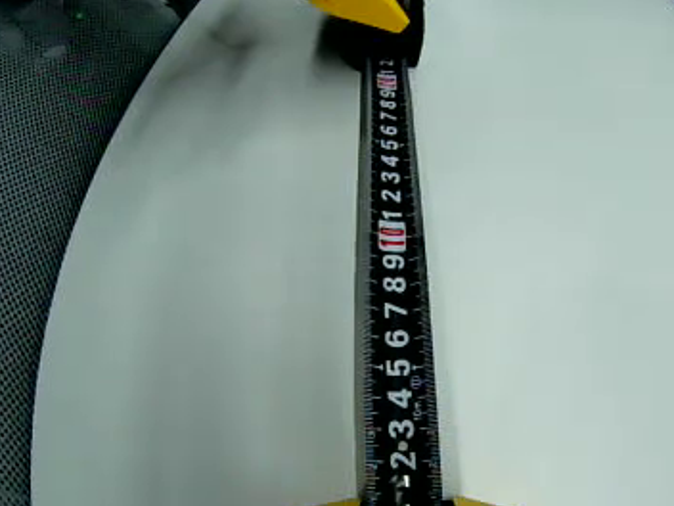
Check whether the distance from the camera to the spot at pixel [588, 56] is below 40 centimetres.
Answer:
yep
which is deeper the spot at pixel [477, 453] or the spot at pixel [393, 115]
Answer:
Probably the spot at pixel [393, 115].
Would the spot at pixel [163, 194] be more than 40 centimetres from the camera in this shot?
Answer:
nope
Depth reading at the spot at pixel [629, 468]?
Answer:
Close to 10.2 centimetres.
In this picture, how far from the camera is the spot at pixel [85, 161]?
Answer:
Somewhere near 25.2 centimetres.
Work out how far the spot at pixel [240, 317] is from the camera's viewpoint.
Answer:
16.1 centimetres or so.
